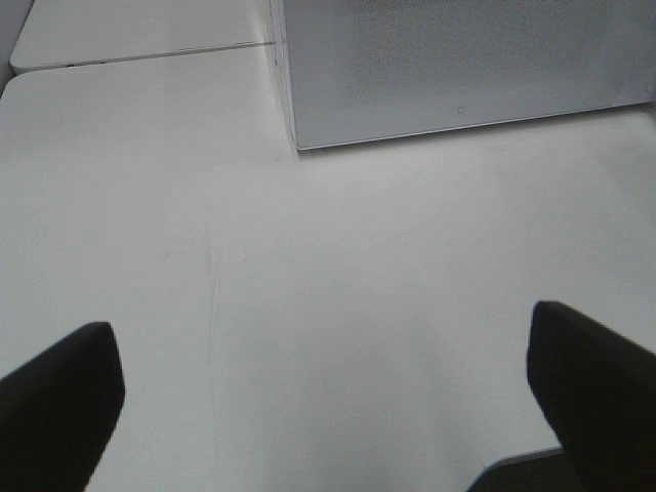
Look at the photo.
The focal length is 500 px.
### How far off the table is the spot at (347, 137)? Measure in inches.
Roughly 1.0 inches.

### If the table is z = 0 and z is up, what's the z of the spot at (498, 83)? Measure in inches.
Roughly 2.6 inches.

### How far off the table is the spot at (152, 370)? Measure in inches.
Roughly 0.0 inches.

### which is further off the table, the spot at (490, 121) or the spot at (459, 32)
The spot at (459, 32).

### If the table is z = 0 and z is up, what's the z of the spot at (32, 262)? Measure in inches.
Roughly 0.0 inches.

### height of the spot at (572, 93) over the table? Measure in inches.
Roughly 1.6 inches.

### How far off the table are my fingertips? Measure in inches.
Roughly 9.8 inches.

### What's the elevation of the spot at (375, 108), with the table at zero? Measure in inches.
Roughly 2.2 inches.

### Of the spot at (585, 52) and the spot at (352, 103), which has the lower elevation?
The spot at (352, 103).

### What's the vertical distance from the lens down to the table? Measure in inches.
Roughly 14.2 inches.

